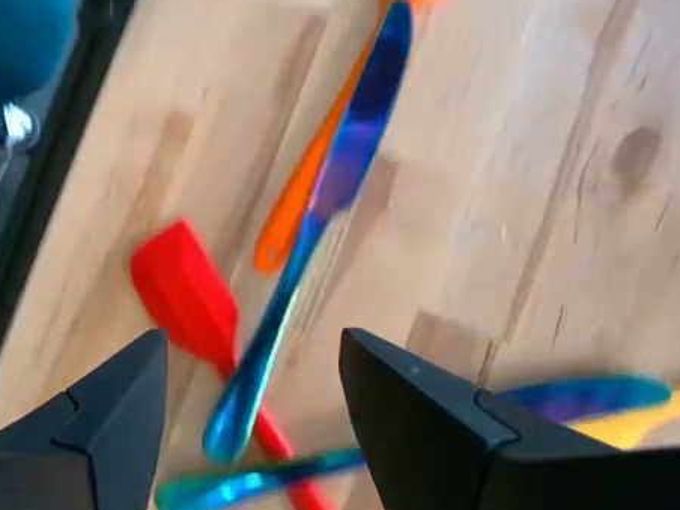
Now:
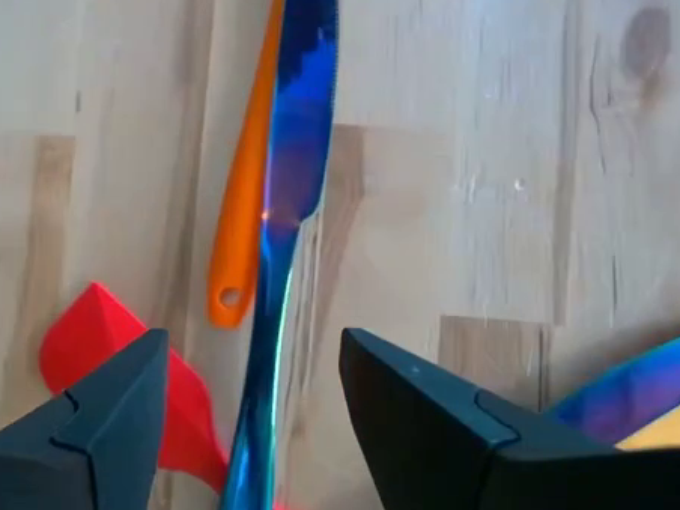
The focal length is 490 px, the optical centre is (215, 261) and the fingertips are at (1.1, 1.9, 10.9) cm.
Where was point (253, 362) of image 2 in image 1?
[273, 302]
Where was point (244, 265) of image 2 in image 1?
[286, 235]
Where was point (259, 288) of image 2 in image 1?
[291, 254]
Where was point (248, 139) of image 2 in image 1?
[315, 146]
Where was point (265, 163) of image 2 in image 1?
[321, 167]
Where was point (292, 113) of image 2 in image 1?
[350, 138]
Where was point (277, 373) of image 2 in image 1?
[286, 318]
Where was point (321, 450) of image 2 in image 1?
[305, 380]
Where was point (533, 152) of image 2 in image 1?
[522, 211]
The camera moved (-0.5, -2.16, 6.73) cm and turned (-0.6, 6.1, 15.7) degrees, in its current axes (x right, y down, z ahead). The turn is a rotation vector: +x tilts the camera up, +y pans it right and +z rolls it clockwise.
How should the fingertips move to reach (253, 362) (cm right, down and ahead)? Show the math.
Same point in image 1: (273, 302)
Lens distortion: small
Corrected for the turn = (273, 302) rotated by (0.6, -6.1, -15.7) degrees = (229, 287)
Disparity in y = 287 - 362 = -75 px
Pixels from centre = 287 - 261 = 26 px
Depth = (focal length · move down - pixels from centre · move ahead) / disparity = (490 · (-2.16) - 26 · 6.73) / (-75) = (-1058.4 - 174.98) / (-75) = -1233.38 / (-75) = 16.4 cm
Right of the camera = (x - centre x) · depth / focal length = (253 - 215) · 16.4 / 490 = 1.3 cm
Down from the camera = (y - centre y) · depth / focal length = (362 - 261) · 16.4 / 490 = 3.4 cm
Offset = (right, down, depth) - fingertips = (1.3, 3.4, 16.4) - (1.1, 1.9, 10.9) = (0.2, 1.5, 5.5) cm
Between the fingers? no
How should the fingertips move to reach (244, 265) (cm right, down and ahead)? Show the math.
Same point in image 1: (286, 235)
Lens distortion: small
Corrected for the turn = (286, 235) rotated by (0.6, -6.1, -15.7) degrees = (224, 219)
Disparity in y = 219 - 265 = -46 px
Pixels from centre = 219 - 261 = -42 px
Depth = (focal length · move down - pixels from centre · move ahead) / disparity = (490 · (-2.16) - (-42) · 6.73) / (-46) = (-1058.4 - (-282.66)) / (-46) = -775.74 / (-46) = 16.9 cm
Right of the camera = (x - centre x) · depth / focal length = (244 - 215) · 16.9 / 490 = 1.0 cm
Down from the camera = (y - centre y) · depth / focal length = (265 - 261) · 16.9 / 490 = 0.1 cm
Offset = (right, down, depth) - fingertips = (1.0, 0.1, 16.9) - (1.1, 1.9, 10.9) = (-0.1, -1.8, 6.0) cm
Between the fingers? no
